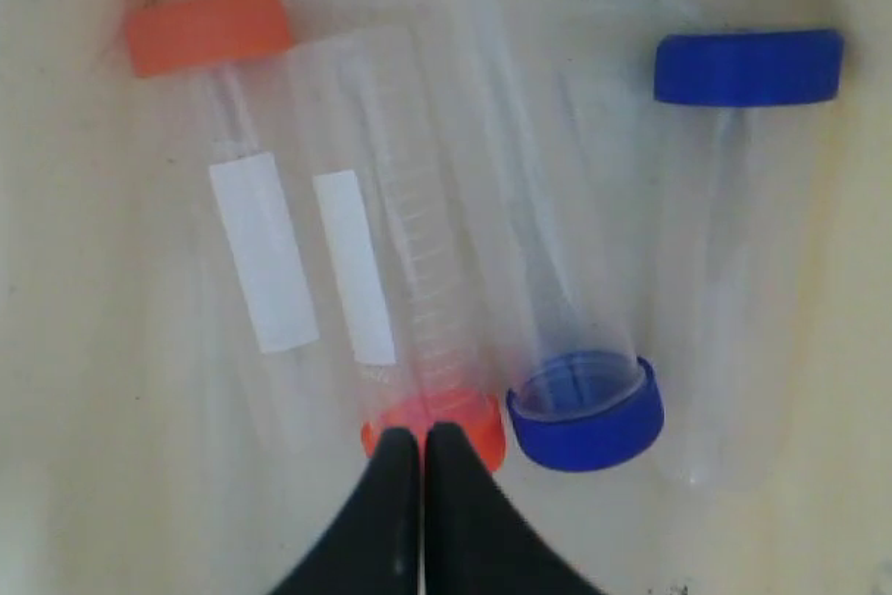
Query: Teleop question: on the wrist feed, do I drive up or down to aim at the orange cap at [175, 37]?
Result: Up, as the camera sees it.
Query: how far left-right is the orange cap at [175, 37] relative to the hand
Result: I'd say 4.8 cm to the left.
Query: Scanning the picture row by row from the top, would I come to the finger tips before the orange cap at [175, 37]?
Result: Nope.
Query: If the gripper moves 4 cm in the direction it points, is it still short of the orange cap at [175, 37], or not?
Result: Yep
